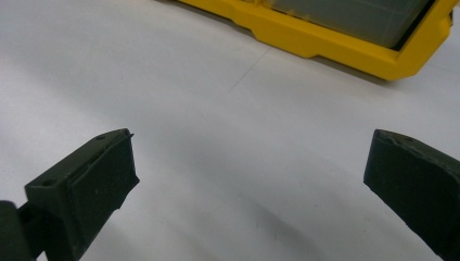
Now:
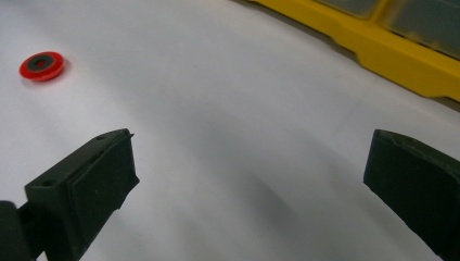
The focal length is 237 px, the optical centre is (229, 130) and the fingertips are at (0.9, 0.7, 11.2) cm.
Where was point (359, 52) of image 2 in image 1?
[253, 28]
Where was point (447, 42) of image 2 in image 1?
[315, 14]
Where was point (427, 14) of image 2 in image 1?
out of view
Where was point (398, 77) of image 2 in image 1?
[284, 45]
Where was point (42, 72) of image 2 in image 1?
out of view
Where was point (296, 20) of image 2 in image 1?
[204, 9]
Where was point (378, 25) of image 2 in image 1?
[262, 5]
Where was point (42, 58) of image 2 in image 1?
out of view
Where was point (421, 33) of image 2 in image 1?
[295, 8]
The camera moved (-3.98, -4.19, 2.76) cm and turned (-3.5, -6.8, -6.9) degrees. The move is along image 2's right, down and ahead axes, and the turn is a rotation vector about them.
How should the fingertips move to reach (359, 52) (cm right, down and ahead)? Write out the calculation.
Match in image 1: (253, 28)
Lens distortion: small
Without the rotation = (253, 28) rotated by (3.5, 6.8, 6.9) degrees = (297, 13)
Parallax in x = 297 − 359 = -62 px
Pixels from centre = 297 − 229 = 68 px
Depth = (focal length × move right − pixels from centre × move ahead) / parallax = (237 × (-3.98) − 68 × 2.76) / (-62) = (-943.26 − 187.68) / (-62) = -1130.94 / (-62) = 18.2 cm
Right of the camera = (x − centre x) × depth / focal length = (359 − 229) × 18.2 / 237 = 10.0 cm
Down from the camera = (y − centre y) × depth / focal length = (52 − 130) × 18.2 / 237 = -6.0 cm
From the fingertips = (right, down, depth) − fingertips = (10.0, -6.0, 18.2) − (0.9, 0.7, 11.2) = (9.1, -6.7, 7.0) cm
Between the fingers? no
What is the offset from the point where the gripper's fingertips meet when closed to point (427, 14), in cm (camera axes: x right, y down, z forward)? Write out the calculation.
Match in image 1: out of view, so can't triangulate
Estimated depth ≈ 14.7 cm
Right of the camera = (x − centre x) × depth / focal length = (427 − 229) × 14.7 / 237 = 12.3 cm
Down from the camera = (y − centre y) × depth / focal length = (14 − 130) × 14.7 / 237 = -7.2 cm
From the fingertips = (right, down, depth) − fingertips = (12.3, -7.2, 14.7) − (0.9, 0.7, 11.2) = (11.4, -7.9, 3.5) cm
Between the fingers? no
